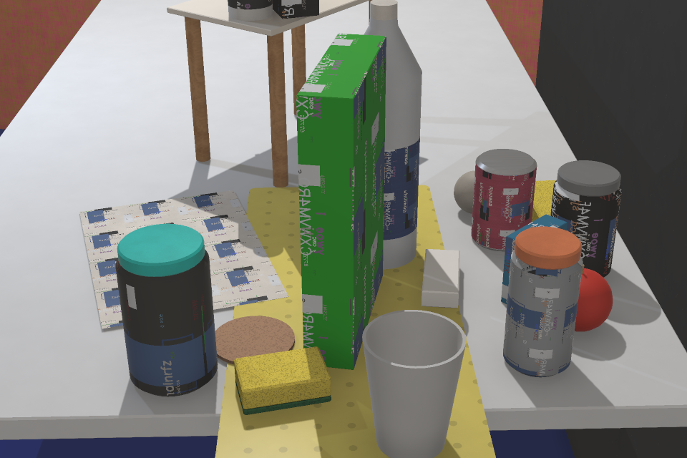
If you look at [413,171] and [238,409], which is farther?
[413,171]

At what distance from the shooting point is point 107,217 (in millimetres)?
1309

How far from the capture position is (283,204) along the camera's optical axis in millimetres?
1340

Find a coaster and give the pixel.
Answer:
(252, 338)

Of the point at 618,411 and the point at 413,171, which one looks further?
the point at 413,171

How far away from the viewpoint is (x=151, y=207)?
4.378 feet

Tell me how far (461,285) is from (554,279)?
0.228 metres

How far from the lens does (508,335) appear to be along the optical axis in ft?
3.264

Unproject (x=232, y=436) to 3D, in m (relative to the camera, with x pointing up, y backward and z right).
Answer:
(-0.192, -0.914, -0.103)

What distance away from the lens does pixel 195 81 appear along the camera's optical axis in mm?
1409

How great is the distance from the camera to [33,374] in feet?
3.299

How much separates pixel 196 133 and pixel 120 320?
0.435 meters

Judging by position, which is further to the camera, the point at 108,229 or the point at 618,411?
the point at 108,229

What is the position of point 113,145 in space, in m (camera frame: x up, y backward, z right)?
(0.129, -1.531, -0.356)

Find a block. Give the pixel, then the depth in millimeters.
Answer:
[441,278], 1123 millimeters

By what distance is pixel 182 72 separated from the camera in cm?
183.5

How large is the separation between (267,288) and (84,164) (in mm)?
469

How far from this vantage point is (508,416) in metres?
0.955

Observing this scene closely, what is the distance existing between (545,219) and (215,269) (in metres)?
0.392
